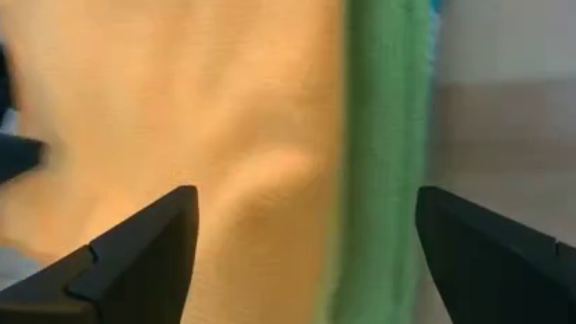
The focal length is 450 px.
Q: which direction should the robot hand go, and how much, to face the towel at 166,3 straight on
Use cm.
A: left: 5.4 cm, up: 4.0 cm
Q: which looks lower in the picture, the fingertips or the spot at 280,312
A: the spot at 280,312
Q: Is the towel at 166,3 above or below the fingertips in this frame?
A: above
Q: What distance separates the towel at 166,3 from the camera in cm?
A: about 17.5 cm
